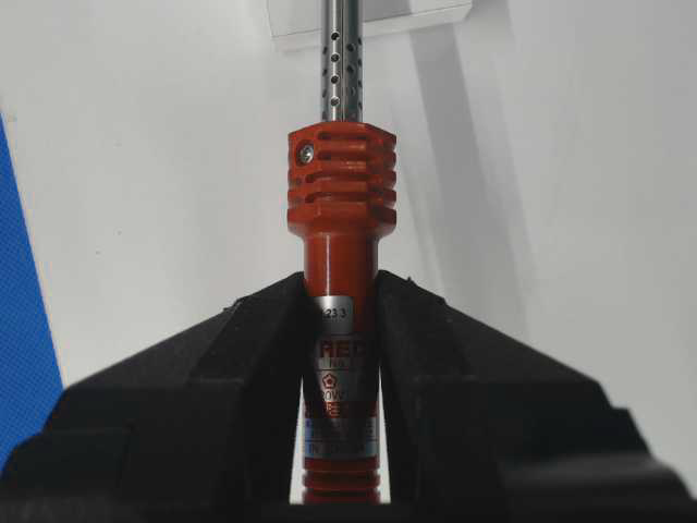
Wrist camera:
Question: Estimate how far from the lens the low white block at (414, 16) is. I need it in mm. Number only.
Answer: 192

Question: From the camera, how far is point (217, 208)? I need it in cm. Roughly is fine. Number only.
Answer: 21

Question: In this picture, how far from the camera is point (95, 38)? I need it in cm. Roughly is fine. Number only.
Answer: 21

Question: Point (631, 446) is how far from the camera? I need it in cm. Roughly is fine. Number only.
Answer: 7

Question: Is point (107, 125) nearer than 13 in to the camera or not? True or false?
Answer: true

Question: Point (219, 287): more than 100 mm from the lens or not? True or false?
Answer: true

